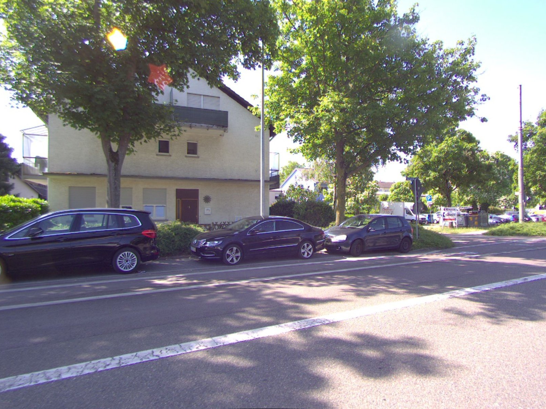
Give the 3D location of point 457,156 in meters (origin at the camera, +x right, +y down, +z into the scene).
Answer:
(16.82, -4.18, 30.91)

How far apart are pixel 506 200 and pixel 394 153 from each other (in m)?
57.6

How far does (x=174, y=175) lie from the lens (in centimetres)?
1808

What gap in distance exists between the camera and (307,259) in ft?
35.7

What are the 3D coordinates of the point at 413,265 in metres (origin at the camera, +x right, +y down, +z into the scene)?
(3.87, 1.61, 9.29)

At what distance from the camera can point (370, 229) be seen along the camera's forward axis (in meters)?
12.8

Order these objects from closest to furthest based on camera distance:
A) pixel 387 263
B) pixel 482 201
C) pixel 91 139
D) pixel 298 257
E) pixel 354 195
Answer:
pixel 387 263 → pixel 298 257 → pixel 91 139 → pixel 354 195 → pixel 482 201

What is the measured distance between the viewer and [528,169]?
88.2ft

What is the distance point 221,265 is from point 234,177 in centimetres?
1024

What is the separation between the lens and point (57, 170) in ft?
52.4

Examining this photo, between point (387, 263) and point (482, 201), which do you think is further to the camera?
point (482, 201)

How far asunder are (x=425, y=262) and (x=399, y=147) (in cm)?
665

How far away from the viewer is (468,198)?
64439mm

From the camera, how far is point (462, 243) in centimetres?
1617

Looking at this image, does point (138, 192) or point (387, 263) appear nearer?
point (387, 263)

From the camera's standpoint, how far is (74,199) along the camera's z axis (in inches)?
682

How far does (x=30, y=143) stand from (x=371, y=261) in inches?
748

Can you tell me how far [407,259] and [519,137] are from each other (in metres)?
22.0

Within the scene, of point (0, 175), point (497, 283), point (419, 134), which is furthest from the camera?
point (0, 175)

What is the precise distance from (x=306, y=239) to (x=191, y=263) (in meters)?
3.91

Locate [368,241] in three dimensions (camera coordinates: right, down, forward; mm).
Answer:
(3561, 1326, 12670)

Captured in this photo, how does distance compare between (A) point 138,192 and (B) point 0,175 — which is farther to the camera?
(B) point 0,175

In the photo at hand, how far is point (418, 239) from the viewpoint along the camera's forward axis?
14964mm
